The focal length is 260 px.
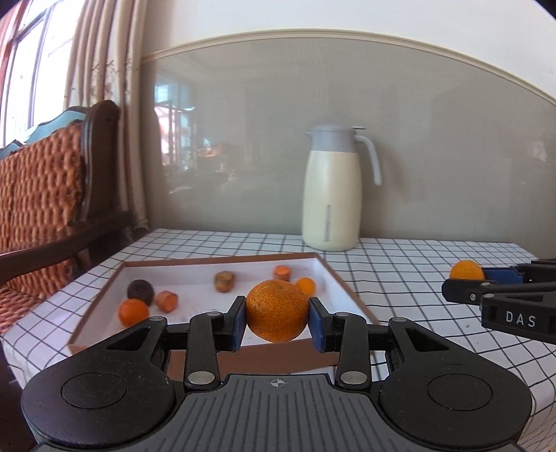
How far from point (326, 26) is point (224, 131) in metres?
0.420

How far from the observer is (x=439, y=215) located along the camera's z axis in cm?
63.3

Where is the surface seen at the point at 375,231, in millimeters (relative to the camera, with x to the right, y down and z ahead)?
(264, -20, 674)

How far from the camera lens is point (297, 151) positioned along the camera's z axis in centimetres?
64.3

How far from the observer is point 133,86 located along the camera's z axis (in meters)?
0.584

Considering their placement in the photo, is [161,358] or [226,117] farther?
[226,117]

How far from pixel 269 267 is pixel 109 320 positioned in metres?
0.264

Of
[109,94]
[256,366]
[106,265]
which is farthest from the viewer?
[109,94]

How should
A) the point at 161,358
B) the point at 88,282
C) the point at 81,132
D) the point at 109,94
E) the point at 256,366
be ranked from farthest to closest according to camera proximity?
the point at 109,94
the point at 81,132
the point at 88,282
the point at 256,366
the point at 161,358

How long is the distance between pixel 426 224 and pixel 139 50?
100.0 centimetres

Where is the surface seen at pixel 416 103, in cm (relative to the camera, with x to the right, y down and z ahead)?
(37.0, -36.0, 55.2)

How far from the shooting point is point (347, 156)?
0.511 m

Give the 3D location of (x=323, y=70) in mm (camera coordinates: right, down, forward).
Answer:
(118, -437, 565)

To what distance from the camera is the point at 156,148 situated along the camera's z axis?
2.254 feet

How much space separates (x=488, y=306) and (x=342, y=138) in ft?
1.510

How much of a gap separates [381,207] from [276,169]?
298mm

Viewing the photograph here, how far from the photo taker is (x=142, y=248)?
1.857 feet

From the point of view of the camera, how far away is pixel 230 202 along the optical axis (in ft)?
2.324

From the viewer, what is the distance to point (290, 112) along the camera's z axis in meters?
0.614

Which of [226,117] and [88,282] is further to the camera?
[226,117]

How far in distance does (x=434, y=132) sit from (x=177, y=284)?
0.711m

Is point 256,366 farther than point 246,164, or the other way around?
point 246,164

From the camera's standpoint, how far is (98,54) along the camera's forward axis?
516 mm
